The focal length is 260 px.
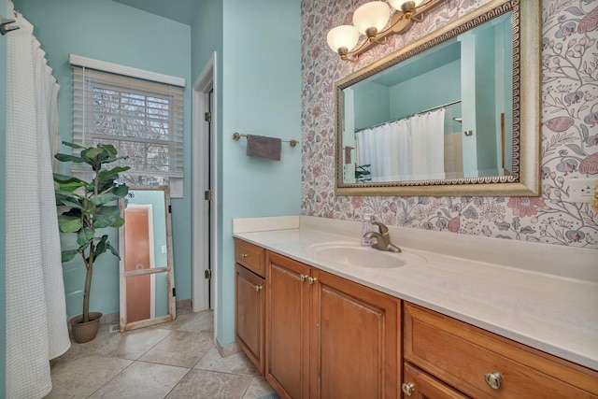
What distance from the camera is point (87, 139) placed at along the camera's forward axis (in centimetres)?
212

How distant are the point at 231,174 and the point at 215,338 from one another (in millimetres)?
1223

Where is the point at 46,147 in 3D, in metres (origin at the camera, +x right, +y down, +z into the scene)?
(-1.44, -0.30, 1.47)

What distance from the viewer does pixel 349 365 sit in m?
0.89

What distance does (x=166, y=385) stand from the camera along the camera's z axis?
1.50 metres

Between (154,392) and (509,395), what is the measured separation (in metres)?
1.68

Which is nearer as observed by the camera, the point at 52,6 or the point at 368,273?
the point at 368,273

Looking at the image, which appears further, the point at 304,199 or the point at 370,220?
the point at 304,199

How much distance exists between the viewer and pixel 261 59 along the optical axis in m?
1.93

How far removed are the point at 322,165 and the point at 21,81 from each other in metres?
1.72

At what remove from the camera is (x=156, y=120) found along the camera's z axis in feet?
7.79

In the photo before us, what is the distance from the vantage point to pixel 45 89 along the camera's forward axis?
5.49 feet

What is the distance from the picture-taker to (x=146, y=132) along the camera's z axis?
7.65 feet

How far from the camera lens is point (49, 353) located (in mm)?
1488

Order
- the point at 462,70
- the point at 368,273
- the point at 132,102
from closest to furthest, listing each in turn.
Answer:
the point at 368,273, the point at 462,70, the point at 132,102

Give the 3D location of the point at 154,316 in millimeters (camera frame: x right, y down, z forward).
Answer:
(-1254, 1014, 2234)

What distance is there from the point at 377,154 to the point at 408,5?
2.36ft

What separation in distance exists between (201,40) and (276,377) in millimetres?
2596

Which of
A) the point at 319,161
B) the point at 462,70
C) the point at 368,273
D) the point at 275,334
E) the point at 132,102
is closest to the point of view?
the point at 368,273

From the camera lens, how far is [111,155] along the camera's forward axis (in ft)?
6.19

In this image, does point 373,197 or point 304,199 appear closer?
point 373,197

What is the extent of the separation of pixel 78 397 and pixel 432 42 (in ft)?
8.50

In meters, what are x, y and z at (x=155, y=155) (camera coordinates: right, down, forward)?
(-1.32, -0.40, 2.37)
